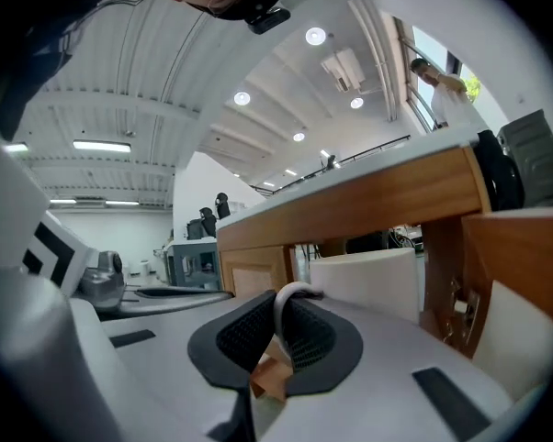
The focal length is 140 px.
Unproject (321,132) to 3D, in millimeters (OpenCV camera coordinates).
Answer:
(2213, -4380, 5979)

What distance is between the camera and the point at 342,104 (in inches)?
181.18

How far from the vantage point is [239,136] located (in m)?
6.16

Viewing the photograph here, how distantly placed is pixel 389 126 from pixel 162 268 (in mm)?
8733

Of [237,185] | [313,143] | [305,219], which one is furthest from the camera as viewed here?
[313,143]

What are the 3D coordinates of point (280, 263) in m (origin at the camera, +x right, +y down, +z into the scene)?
(0.007, 0.076, 0.241)

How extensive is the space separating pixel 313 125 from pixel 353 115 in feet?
6.47

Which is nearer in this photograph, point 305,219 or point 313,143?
point 305,219

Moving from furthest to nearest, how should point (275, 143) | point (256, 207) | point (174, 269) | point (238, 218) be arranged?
point (275, 143)
point (174, 269)
point (238, 218)
point (256, 207)

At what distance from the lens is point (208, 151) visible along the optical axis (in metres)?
6.51

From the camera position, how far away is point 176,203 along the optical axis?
106.18 inches

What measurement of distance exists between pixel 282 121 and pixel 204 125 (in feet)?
17.43

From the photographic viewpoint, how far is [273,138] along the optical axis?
6.80 metres

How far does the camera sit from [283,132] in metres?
6.46

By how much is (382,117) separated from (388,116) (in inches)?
9.96

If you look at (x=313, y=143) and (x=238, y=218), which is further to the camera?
(x=313, y=143)

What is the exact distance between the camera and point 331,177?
7.24 inches

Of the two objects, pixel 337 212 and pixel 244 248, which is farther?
pixel 244 248

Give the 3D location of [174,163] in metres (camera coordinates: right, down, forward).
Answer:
(-2.484, -1.393, 2.805)

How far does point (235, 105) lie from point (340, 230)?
6571 mm

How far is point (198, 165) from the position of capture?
3.57m

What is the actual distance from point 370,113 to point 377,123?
54.5 cm

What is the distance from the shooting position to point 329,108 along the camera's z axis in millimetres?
4956
